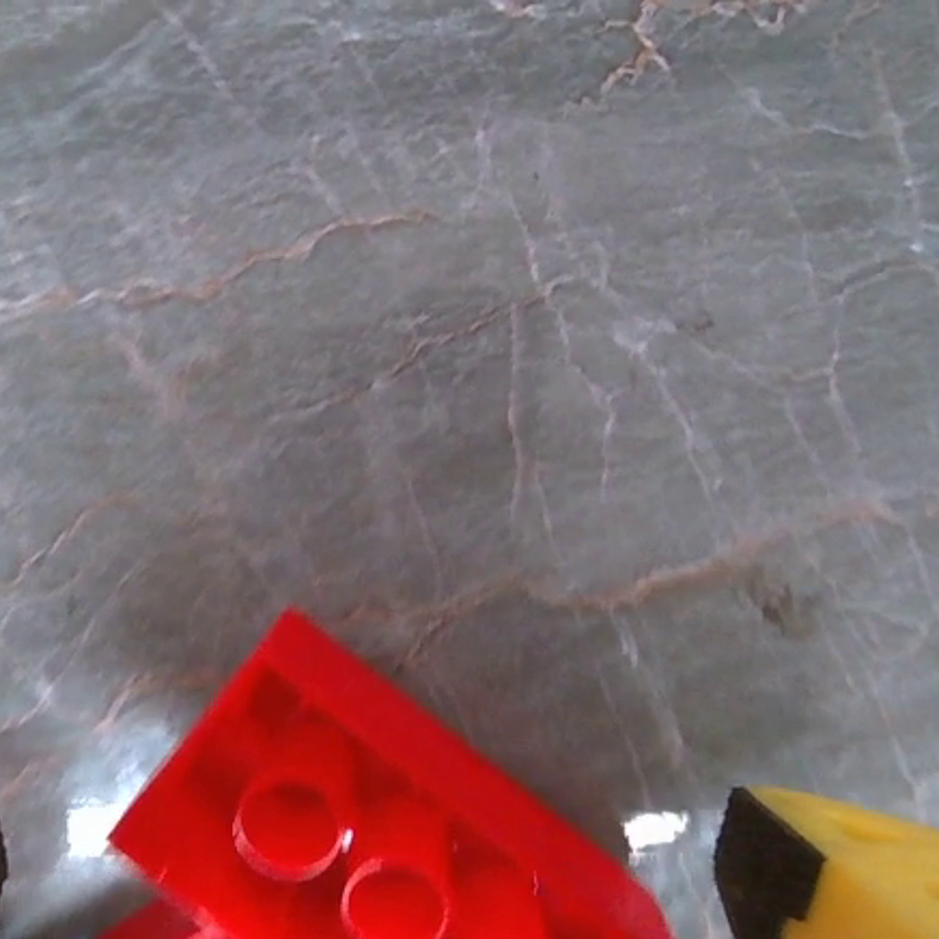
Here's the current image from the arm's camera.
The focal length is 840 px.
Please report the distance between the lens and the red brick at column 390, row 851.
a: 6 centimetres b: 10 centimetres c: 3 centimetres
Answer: b
